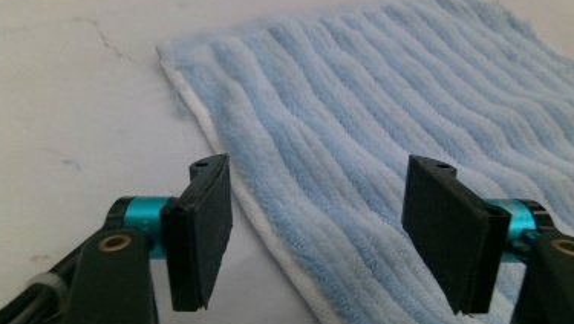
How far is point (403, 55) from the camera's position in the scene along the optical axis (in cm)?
20.5

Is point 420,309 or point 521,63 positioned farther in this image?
point 521,63

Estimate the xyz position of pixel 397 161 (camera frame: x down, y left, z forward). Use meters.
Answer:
(0.000, -0.051, 0.154)

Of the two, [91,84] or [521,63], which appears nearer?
[91,84]

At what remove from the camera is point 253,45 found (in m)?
0.183

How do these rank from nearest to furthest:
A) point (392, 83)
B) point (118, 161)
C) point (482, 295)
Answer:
1. point (482, 295)
2. point (118, 161)
3. point (392, 83)

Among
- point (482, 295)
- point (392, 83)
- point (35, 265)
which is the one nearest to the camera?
point (482, 295)

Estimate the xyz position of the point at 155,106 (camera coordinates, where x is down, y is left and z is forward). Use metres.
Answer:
(-0.025, 0.058, 0.146)

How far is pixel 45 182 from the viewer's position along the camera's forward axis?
0.382 ft

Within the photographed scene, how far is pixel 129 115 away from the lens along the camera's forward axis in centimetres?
14.0

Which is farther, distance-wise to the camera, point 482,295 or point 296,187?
point 296,187

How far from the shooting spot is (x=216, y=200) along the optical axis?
0.081 meters

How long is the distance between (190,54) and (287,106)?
57mm

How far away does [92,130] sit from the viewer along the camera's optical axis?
0.434ft

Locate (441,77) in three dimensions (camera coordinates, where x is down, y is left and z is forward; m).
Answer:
(-0.051, -0.093, 0.199)

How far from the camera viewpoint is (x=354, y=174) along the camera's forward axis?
145 mm

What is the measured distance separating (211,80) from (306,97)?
4.7 cm

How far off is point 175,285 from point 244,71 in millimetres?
126

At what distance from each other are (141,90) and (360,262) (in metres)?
0.118

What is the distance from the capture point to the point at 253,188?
0.131 metres

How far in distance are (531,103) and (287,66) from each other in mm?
153

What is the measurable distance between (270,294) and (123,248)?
0.062 meters

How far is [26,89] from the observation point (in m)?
0.138
